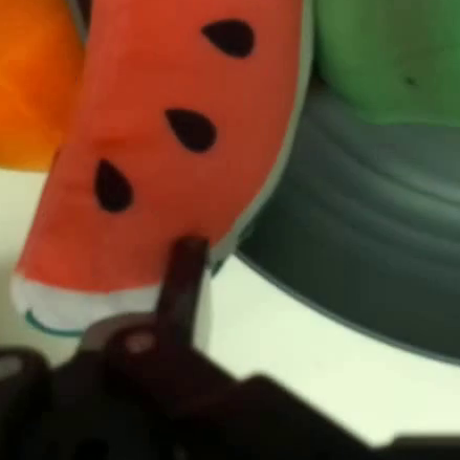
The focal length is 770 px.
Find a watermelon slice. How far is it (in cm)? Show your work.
Pixel: (187, 55)
Endpoints: (84, 48), (304, 93)
Span in pixels = sqrt((304 - 84)^2 + (93 - 48)^2) = 225 px
Real span ≈ 4.9 cm
Depth = focal length * real span / span in pixels = 770 * 4.9 / 225 = 16.8 cm
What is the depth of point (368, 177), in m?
0.224
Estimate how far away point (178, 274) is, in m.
0.138
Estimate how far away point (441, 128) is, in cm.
21.9
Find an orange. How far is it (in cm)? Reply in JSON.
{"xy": [7, 66], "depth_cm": 19.4}
